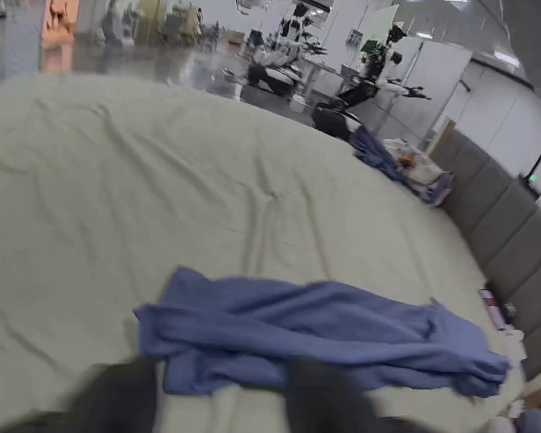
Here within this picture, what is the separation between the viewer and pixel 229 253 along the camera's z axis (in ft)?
1.16

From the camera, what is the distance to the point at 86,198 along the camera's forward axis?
1.045ft

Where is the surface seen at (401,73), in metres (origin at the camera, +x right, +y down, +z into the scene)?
(1.887, -2.003, 3.097)

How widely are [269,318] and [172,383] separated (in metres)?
0.13

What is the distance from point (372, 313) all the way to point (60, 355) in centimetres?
40.6

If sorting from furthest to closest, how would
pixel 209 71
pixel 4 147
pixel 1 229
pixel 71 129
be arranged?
pixel 209 71 > pixel 71 129 > pixel 4 147 > pixel 1 229

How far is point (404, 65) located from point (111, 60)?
13.933ft

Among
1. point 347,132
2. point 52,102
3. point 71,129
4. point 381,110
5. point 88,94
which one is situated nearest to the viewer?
point 71,129

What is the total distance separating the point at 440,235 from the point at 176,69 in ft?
13.10

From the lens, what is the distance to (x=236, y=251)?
1.181 feet

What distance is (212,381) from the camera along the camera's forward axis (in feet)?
0.70

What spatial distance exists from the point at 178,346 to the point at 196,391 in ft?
0.16

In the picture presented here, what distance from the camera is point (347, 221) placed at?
57.0cm

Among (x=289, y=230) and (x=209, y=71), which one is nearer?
(x=289, y=230)

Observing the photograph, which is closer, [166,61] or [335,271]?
[335,271]

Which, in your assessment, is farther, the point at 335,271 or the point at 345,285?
the point at 335,271

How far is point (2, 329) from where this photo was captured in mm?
142

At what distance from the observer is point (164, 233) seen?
331 millimetres

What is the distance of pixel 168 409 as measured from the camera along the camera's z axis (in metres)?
0.17

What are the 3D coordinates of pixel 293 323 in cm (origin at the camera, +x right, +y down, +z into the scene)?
(3.2, 12.9, 29.9)

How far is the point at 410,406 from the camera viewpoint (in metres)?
0.28

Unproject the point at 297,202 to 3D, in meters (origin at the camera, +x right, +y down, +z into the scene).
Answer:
(0.055, -0.029, 0.536)

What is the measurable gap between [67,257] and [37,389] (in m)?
0.16
